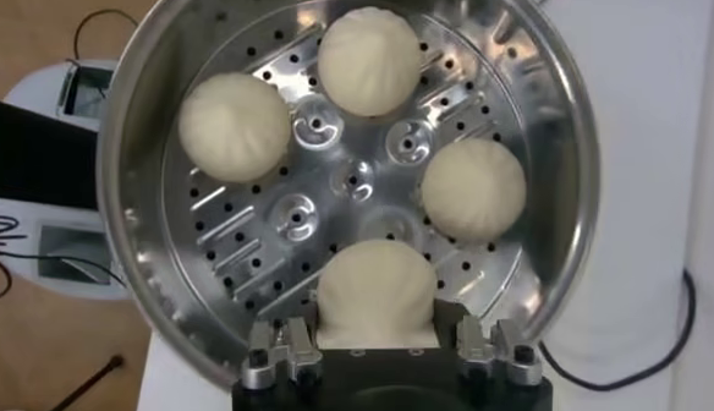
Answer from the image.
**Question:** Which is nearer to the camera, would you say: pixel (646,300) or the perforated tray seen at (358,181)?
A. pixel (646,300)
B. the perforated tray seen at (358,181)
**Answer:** B. the perforated tray seen at (358,181)

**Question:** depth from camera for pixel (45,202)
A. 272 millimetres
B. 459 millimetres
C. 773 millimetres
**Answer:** C. 773 millimetres

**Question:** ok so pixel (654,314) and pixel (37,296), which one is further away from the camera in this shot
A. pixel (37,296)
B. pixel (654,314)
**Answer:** A. pixel (37,296)

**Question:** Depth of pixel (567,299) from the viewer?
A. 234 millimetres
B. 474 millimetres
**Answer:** A. 234 millimetres

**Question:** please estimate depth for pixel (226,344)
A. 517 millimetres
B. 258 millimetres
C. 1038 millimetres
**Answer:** B. 258 millimetres

